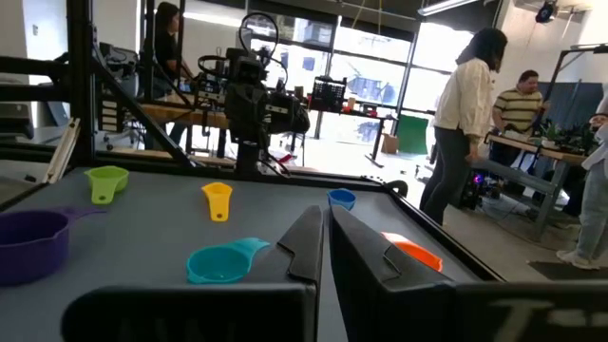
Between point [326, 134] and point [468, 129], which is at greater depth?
point [326, 134]

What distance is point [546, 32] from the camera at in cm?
441

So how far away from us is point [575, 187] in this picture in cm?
309

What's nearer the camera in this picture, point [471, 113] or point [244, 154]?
point [244, 154]

